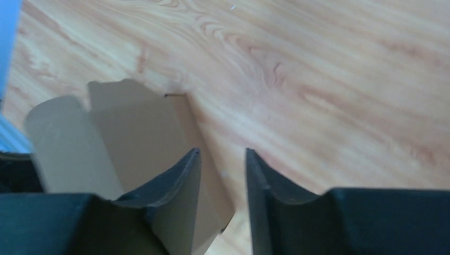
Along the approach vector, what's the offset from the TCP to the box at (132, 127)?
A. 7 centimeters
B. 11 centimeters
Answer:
A.
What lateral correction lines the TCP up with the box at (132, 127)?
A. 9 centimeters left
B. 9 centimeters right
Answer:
A.
